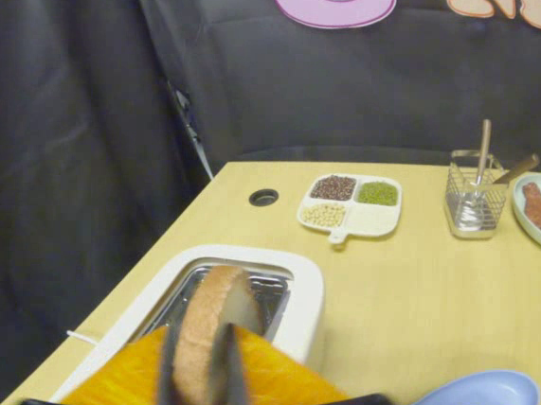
- distance from camera to the point at column 82, row 118: 494 mm.
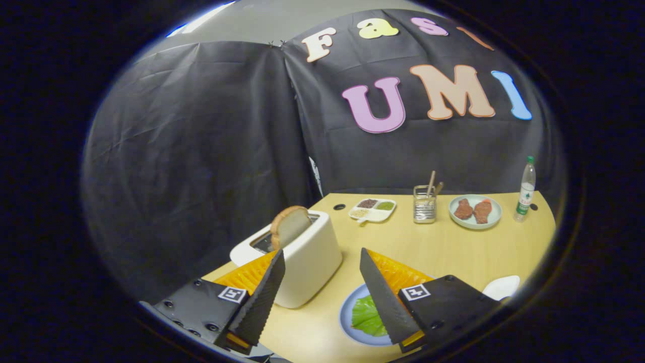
- distance from camera to the point at column 421, row 222: 475 mm.
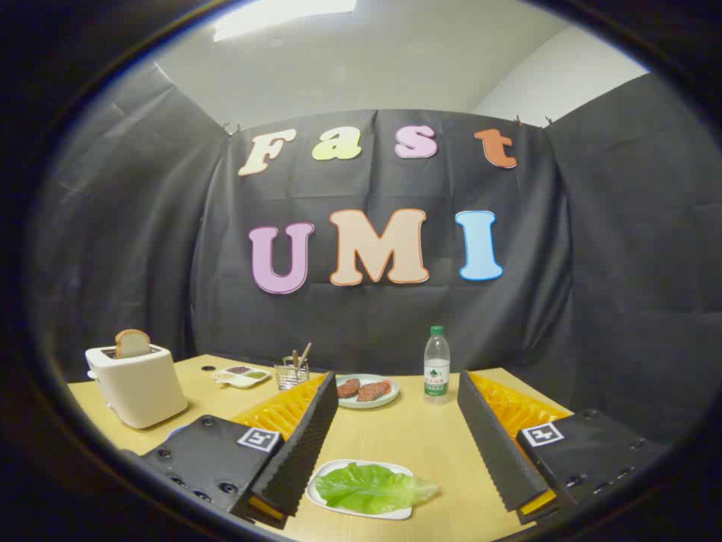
- distance from camera to the point at column 430, row 265: 929 mm.
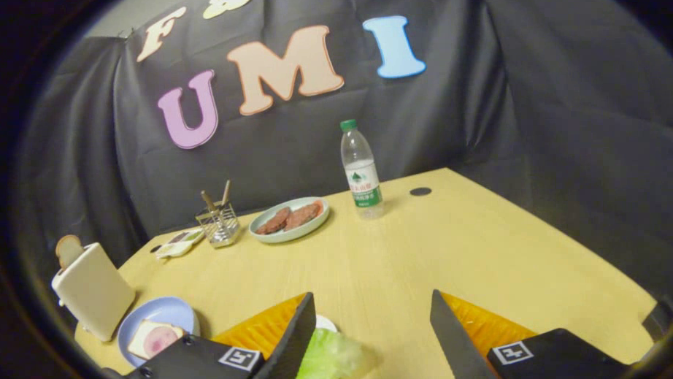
- distance from camera to the point at column 212, row 115: 824 mm.
